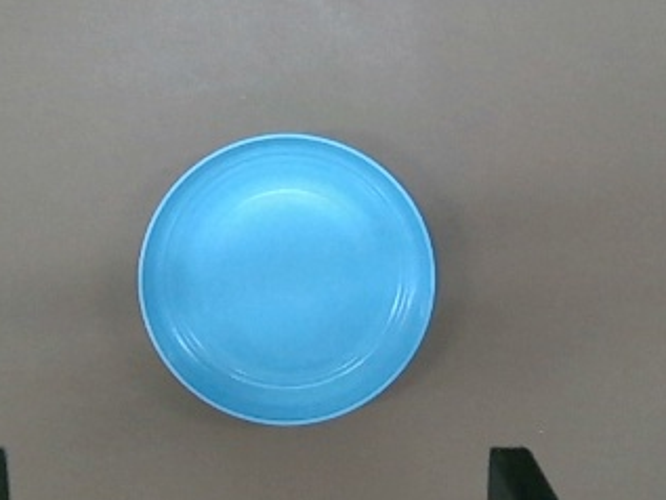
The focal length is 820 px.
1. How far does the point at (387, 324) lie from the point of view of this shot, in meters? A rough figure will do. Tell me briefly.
Measured from the camera, the point at (387, 324) is 0.57 m away.
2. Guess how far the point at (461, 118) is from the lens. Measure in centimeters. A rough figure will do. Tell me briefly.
From where the picture was taken, the point at (461, 118) is about 56 cm away.
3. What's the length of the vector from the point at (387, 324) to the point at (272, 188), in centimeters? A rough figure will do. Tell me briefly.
The point at (387, 324) and the point at (272, 188) are 12 cm apart.
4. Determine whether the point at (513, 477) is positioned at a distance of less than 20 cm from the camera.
yes
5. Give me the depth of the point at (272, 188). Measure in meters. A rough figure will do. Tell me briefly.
The point at (272, 188) is at a depth of 0.56 m.
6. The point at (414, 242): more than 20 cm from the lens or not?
yes
